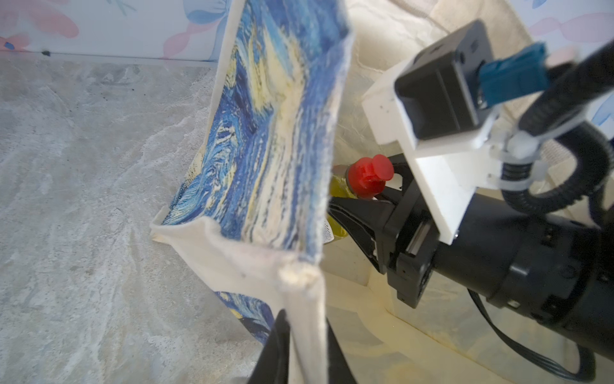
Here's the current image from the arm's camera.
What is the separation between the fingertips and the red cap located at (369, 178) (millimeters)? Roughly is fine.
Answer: 113 mm
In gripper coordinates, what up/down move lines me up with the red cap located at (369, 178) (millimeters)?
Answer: up: 22 mm
